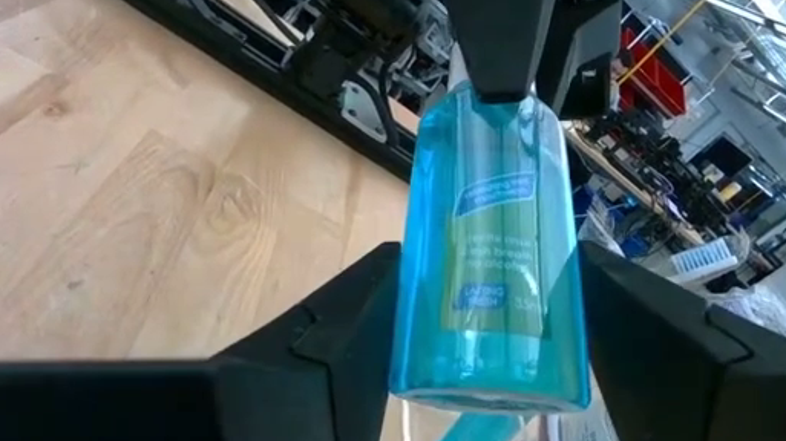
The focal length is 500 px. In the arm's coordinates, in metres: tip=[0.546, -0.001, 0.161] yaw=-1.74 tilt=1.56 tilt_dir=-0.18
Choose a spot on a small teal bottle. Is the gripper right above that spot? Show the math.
Small teal bottle: at (487, 357)
Going straight down, the gripper lands at: (485, 259)
Offset right in the image ≈ -0.002 m
Offset up in the image ≈ -0.031 m
Image right, in the arm's axes = (cos(yaw), sin(yaw)) = (cos(-1.74), sin(-1.74)) = (-0.168, -0.986)
Image up, in the arm's axes = (-sin(yaw), cos(yaw)) = (0.986, -0.168)
Move = offset right × image right + offset up × image up = -0.002 × (-0.168, -0.986) + (-0.031) × (0.986, -0.168) = (-0.030, 0.007) m
Goal = tip + move = (0.546, -0.001) + (-0.030, 0.007) = (0.516, 0.006) m
Distance to move = √((-0.030)² + 0.007²) = 0.031 m
Lined up (within 0.02 m)? 0.031 ≥ 0.02, so no
